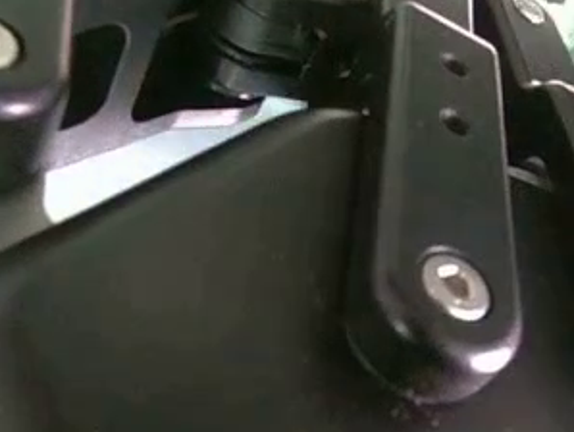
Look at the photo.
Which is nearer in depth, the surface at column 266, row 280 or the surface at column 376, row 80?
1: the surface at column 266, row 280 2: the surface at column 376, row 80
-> 1
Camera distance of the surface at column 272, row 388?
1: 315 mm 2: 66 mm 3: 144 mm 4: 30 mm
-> 2
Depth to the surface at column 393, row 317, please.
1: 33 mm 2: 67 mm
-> 2
